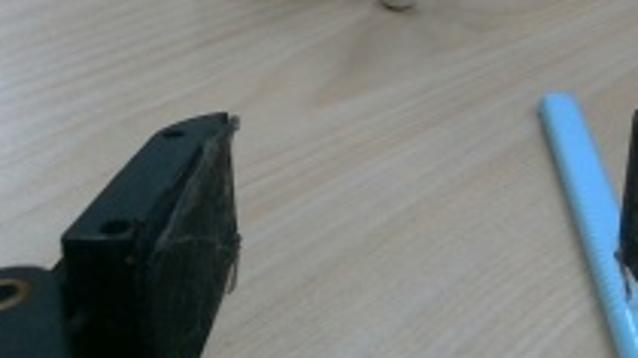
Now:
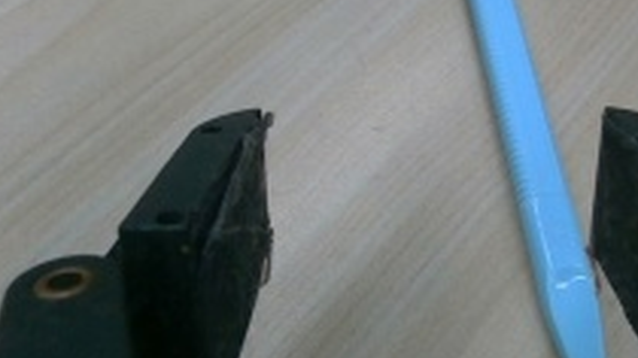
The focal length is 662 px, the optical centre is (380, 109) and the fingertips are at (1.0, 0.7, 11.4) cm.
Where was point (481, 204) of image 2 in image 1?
[569, 314]
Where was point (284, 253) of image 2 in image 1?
[366, 336]
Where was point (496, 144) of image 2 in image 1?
[581, 262]
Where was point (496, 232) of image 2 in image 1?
[585, 342]
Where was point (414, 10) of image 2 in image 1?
[502, 151]
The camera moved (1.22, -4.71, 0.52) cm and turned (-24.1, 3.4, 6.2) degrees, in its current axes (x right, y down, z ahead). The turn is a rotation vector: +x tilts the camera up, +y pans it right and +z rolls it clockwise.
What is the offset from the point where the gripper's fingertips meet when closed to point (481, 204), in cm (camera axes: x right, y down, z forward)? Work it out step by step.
In image 1: (569, 314)
Lens distortion: small
With the camera's turn undone = (569, 314) rotated by (24.1, -3.4, -6.2) degrees = (527, 10)
Parallax in y = 10 − 204 = -194 px
Pixels from centre = 10 − 109 = -99 px
Depth = (focal length × move down − pixels from centre × move ahead) / parallax = (662 × (-4.71) − (-99) × 0.52) / (-194) = (-3118.02 − (-51.48)) / (-194) = -3066.54 / (-194) = 15.8 cm
Right of the camera = (x − centre x) × depth / focal length = (481 − 380) × 15.8 / 662 = 2.4 cm
Down from the camera = (y − centre y) × depth / focal length = (204 − 109) × 15.8 / 662 = 2.3 cm
From the fingertips = (right, down, depth) − fingertips = (2.4, 2.3, 15.8) − (1.0, 0.7, 11.4) = (1.4, 1.6, 4.4) cm
Between the fingers? no
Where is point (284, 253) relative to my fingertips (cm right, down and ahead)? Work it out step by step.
In image 1: (366, 336)
Lens distortion: small
With the camera's turn undone = (366, 336) rotated by (24.1, -3.4, -6.2) degrees = (336, 52)
Parallax in y = 52 − 253 = -201 px
Pixels from centre = 52 − 109 = -57 px
Depth = (focal length × move down − pixels from centre × move ahead) / parallax = (662 × (-4.71) − (-57) × 0.52) / (-201) = (-3118.02 − (-29.64)) / (-201) = -3088.38 / (-201) = 15.4 cm
Right of the camera = (x − centre x) × depth / focal length = (284 − 380) × 15.4 / 662 = -2.2 cm
Down from the camera = (y − centre y) × depth / focal length = (253 − 109) × 15.4 / 662 = 3.3 cm
From the fingertips = (right, down, depth) − fingertips = (-2.2, 3.3, 15.4) − (1.0, 0.7, 11.4) = (-3.2, 2.6, 4.0) cm
Between the fingers? no
